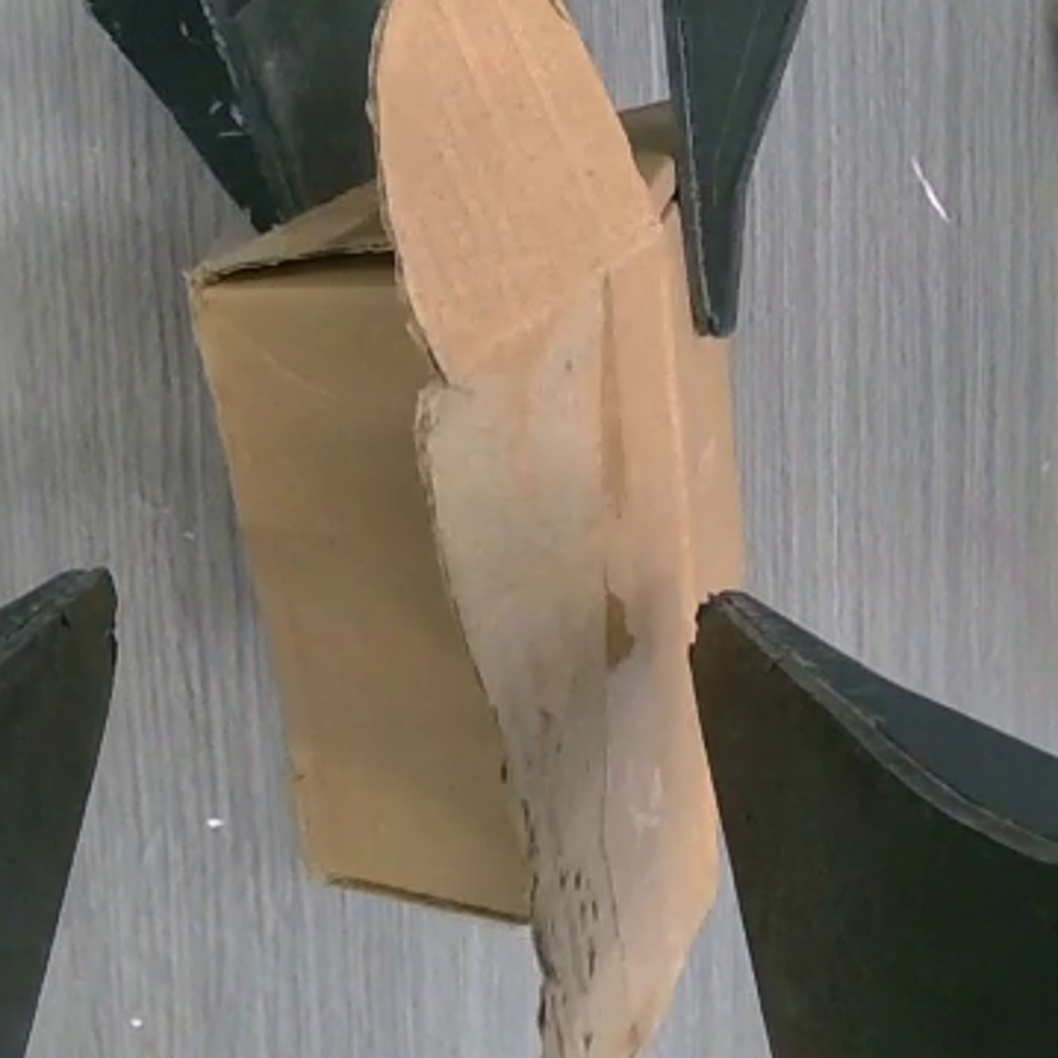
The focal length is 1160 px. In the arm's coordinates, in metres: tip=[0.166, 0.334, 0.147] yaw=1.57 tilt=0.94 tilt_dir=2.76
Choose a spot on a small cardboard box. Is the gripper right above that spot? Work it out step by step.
Small cardboard box: pixel (470, 399)
Spot straight below the gripper: (398, 603)
Offset right in the image ≈ -0.007 m (measured in the arm's xy plane; from this camera angle, the point appears right of the landing spot)
Offset up in the image ≈ 0.026 m
Image right, in the arm's axes = (cos(yaw), sin(yaw)) = (cos(1.57), sin(1.57)) = (0.001, 1.000)
Image up, in the arm's axes = (-sin(yaw), cos(yaw)) = (-1.000, 0.001)
Move = offset right × image right + offset up × image up = -0.007 × (0.001, 1.000) + 0.026 × (-1.000, 0.001) = (-0.026, -0.007) m
Target = tip + move = (0.166, 0.334) + (-0.026, -0.007) = (0.140, 0.327) m
Distance to move = √((-0.026)² + (-0.007)²) = 0.027 m
Lined up (within 0.02 m)? 0.027 ≥ 0.02, so no
